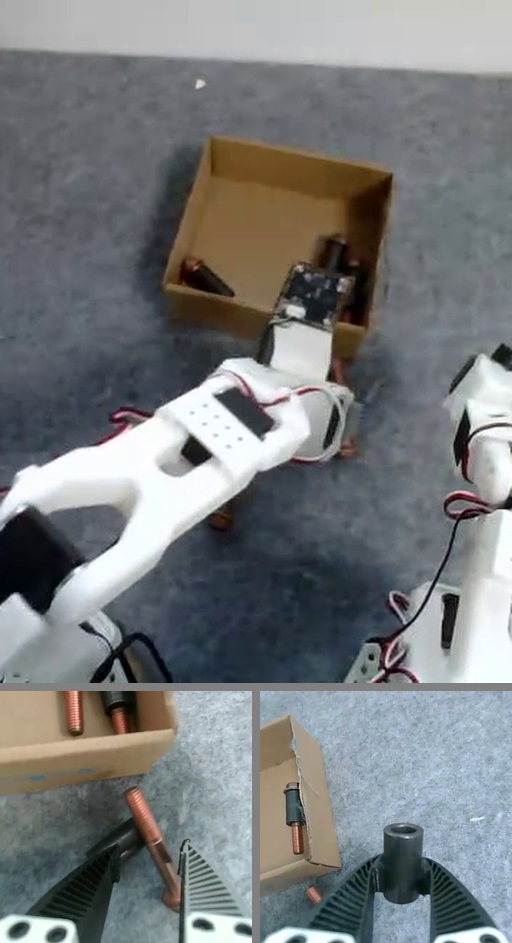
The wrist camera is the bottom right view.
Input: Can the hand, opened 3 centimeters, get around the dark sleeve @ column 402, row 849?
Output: Yes
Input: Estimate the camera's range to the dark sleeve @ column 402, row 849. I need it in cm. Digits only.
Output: 11.3
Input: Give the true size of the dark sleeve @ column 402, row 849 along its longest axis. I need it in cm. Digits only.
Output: 4.1
